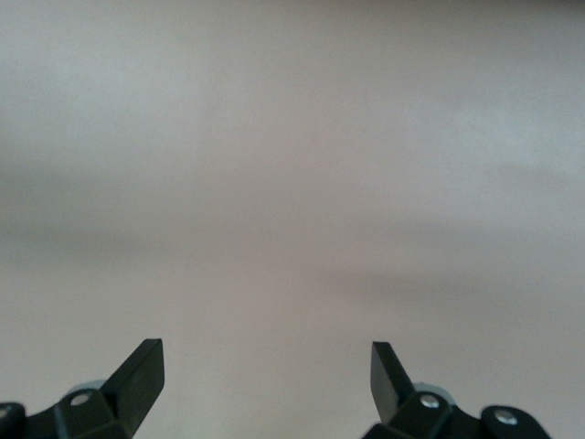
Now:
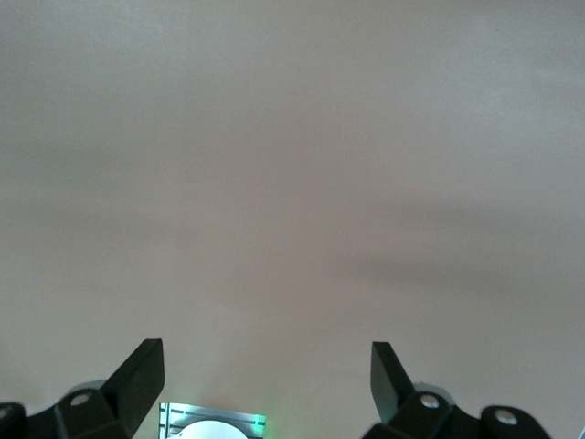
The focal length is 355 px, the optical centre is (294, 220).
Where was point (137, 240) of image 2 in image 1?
[145, 320]
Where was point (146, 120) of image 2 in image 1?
[158, 209]
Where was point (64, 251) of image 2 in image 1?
[72, 332]
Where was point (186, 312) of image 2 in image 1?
[191, 388]
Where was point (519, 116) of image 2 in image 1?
[498, 199]
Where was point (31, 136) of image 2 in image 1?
[47, 225]
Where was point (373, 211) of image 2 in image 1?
[371, 287]
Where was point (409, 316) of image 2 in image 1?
hidden
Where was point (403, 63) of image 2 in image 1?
[393, 156]
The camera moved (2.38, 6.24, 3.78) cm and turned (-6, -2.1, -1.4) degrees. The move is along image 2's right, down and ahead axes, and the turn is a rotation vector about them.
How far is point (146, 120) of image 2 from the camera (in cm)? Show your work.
In image 1: (158, 209)
Lens distortion: small
Without the rotation = (158, 209) rotated by (6, 2.1, 1.4) degrees = (172, 169)
Disparity in y = 169 - 120 = 49 px
Pixels from centre = 169 - 220 = -51 px
Depth = (focal length × move down - pixels from centre × move ahead) / disparity = (355 × 6.24 - (-51) × 3.78) / 49 = (2215.2 - (-192.78)) / 49 = 2407.98 / 49 = 49.1 cm
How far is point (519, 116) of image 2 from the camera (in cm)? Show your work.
In image 1: (498, 199)
Lens distortion: small
Without the rotation = (498, 199) rotated by (6, 2.1, 1.4) degrees = (519, 166)
Disparity in y = 166 - 116 = 50 px
Pixels from centre = 166 - 220 = -54 px
Depth = (focal length × move down - pixels from centre × move ahead) / disparity = (355 × 6.24 - (-54) × 3.78) / 50 = (2215.2 - (-204.12)) / 50 = 2419.32 / 50 = 48.4 cm
